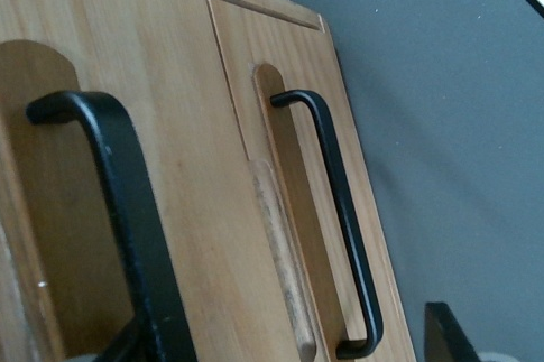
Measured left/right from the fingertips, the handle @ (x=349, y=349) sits 27 millimetres to the right.
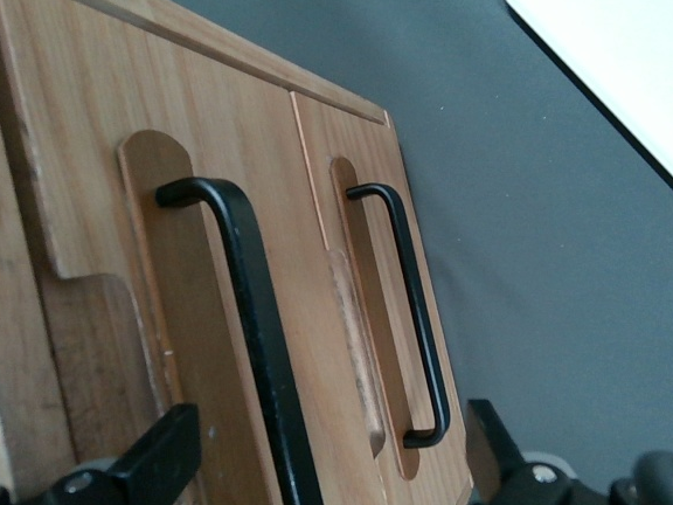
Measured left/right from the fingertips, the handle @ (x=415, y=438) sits 45 millimetres to the right.
